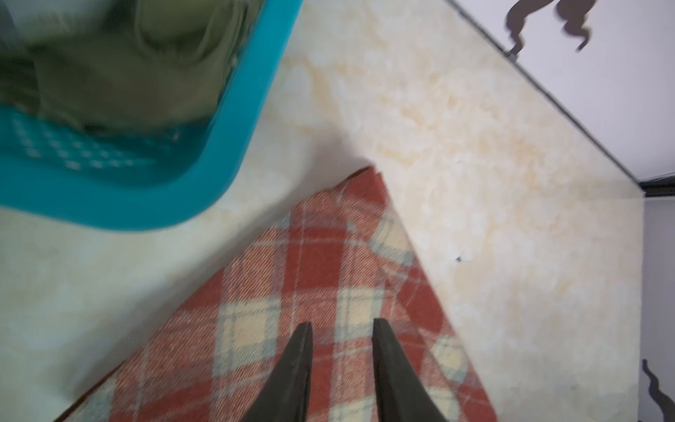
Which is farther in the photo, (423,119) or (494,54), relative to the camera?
(494,54)

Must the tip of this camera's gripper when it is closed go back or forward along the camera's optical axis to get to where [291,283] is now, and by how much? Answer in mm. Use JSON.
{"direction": "forward", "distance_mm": 92}

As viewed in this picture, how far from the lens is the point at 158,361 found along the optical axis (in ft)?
0.489

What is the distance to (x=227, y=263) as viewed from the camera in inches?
7.12

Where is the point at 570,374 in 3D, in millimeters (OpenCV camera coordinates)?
(358, 249, 365)

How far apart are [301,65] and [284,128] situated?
5.9 centimetres

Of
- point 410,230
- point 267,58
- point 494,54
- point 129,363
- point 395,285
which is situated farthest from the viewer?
point 494,54

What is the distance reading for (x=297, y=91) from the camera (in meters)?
0.212

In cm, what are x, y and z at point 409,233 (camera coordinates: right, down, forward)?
(7.5, 3.0, 25.4)

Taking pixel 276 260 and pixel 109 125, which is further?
pixel 276 260

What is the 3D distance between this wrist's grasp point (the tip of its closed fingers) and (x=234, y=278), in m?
0.103

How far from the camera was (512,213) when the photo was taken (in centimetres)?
33.2

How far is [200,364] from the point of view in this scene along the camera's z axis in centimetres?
15.7

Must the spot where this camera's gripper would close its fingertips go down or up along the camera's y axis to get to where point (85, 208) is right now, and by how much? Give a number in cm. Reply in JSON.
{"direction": "up", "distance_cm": 4.9}

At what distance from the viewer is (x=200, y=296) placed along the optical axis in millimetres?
158

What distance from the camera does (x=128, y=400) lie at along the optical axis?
143 mm

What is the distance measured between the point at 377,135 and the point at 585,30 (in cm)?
37.0

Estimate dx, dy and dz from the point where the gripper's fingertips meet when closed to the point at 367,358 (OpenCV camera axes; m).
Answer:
(0.026, 0.086, 0.125)

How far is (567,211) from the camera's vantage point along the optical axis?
1.297ft

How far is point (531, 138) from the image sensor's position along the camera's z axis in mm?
365

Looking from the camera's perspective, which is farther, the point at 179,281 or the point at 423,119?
the point at 423,119

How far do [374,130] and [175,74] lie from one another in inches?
6.72

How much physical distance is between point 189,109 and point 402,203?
0.201 m

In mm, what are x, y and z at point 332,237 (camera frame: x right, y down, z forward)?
(-6, 27, 203)

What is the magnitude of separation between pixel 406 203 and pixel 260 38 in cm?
20.0

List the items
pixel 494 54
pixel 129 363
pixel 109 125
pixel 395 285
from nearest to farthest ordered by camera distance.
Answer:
pixel 109 125
pixel 129 363
pixel 395 285
pixel 494 54
